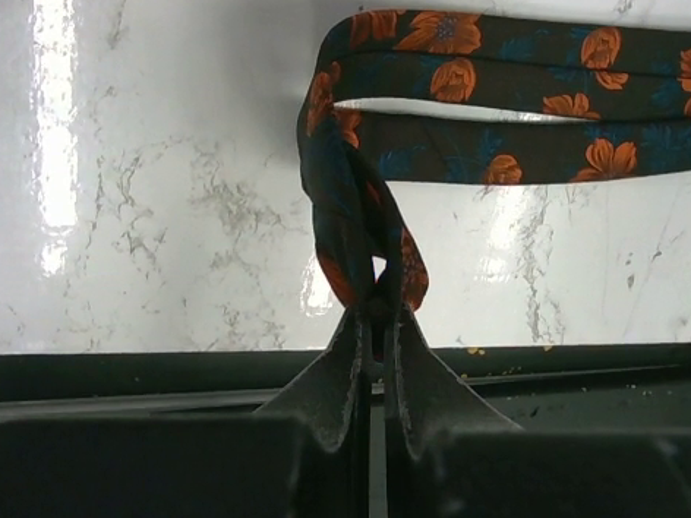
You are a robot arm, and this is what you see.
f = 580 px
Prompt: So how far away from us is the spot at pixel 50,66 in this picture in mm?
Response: 220 millimetres

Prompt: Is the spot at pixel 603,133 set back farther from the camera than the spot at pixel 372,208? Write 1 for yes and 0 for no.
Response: 1

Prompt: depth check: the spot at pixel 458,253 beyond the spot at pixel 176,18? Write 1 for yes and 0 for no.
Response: 1

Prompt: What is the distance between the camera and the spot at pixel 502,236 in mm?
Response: 311 millimetres

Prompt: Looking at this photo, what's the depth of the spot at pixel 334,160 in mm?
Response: 163 millimetres

